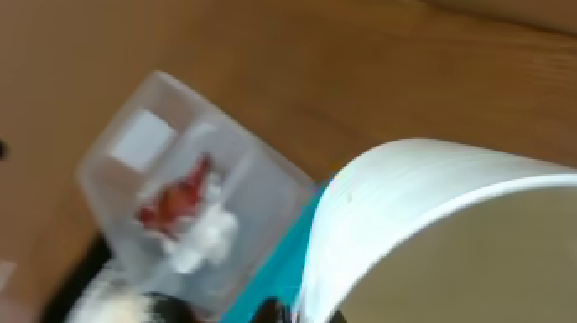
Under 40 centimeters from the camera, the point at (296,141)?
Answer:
no
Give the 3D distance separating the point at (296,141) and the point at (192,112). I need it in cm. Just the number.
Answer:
20.6
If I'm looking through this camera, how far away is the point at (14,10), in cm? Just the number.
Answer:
87.5
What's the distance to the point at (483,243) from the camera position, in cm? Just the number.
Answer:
14.4
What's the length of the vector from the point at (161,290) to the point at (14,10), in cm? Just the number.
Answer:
60.6
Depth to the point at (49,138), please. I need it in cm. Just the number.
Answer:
97.8
